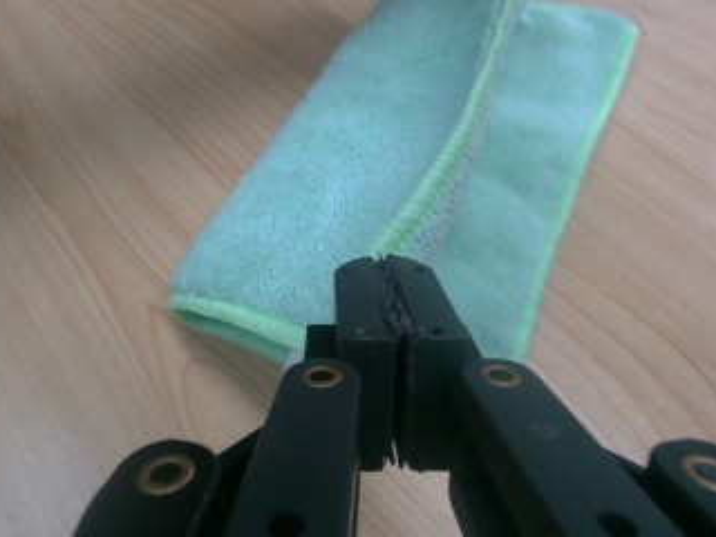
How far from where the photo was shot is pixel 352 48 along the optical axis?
258 mm

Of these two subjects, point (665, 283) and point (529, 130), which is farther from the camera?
point (529, 130)

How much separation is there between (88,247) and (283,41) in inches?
6.14

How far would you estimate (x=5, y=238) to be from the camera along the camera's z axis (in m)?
0.209

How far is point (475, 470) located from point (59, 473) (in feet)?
0.508

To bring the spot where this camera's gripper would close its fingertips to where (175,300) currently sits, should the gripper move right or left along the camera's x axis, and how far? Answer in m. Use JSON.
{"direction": "left", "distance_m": 0.076}

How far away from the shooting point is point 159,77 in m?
0.261

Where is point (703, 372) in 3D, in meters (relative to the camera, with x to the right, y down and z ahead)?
(0.120, 0.036, 0.173)

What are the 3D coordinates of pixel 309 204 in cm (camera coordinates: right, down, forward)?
(-2.1, -2.7, 20.8)

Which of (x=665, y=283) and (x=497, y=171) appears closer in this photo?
(x=665, y=283)

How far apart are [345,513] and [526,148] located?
0.211 metres

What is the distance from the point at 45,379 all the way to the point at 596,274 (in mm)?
214

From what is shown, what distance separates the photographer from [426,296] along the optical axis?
9.0cm

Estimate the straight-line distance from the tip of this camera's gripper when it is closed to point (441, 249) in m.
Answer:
0.093

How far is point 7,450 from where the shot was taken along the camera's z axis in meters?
0.163

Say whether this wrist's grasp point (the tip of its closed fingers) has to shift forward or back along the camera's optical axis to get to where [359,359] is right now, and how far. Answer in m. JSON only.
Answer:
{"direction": "back", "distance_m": 0.036}

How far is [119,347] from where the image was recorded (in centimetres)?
18.2

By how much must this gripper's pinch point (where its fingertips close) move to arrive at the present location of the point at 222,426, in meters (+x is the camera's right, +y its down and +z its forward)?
(-0.051, 0.048, 0.054)

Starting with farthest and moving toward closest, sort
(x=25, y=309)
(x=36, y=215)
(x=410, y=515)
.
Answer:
1. (x=36, y=215)
2. (x=25, y=309)
3. (x=410, y=515)

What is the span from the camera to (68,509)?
154 millimetres

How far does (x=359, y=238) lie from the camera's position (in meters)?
0.200

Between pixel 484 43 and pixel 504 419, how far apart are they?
9.04 inches

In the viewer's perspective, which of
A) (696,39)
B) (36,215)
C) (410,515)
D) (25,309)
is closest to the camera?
(410,515)

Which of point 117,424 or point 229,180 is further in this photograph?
point 229,180

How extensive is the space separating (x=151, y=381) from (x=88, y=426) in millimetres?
25

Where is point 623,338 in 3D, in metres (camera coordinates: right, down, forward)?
(0.096, 0.026, 0.180)

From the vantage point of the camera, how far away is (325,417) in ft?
0.205
